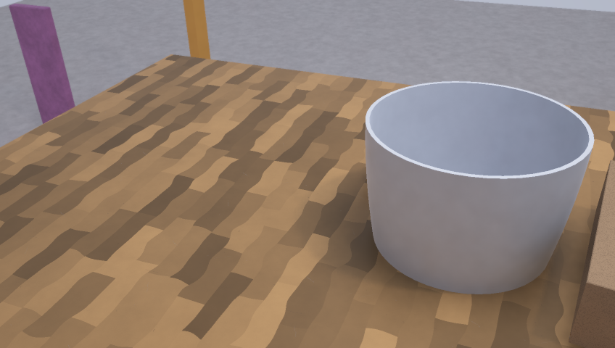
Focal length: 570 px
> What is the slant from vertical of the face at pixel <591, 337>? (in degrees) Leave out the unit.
0
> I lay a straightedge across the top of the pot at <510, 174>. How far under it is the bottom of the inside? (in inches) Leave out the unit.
6.1
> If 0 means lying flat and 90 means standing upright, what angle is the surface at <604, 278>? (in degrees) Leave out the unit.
0
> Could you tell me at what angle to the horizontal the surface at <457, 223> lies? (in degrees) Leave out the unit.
86
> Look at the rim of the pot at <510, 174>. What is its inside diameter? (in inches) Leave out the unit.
9.3
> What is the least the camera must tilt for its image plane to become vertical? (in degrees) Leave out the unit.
31
